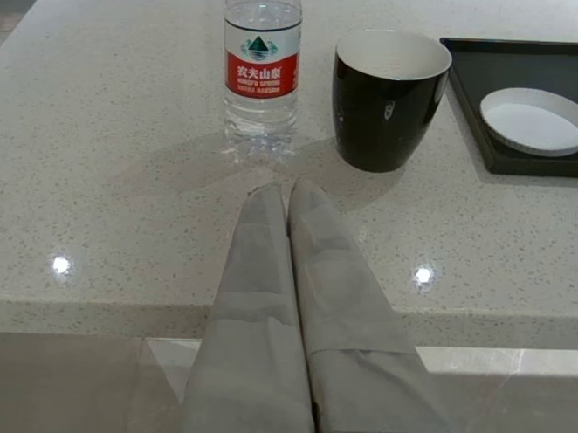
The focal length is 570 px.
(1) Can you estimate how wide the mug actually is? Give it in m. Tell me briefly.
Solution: Somewhere near 0.081 meters.
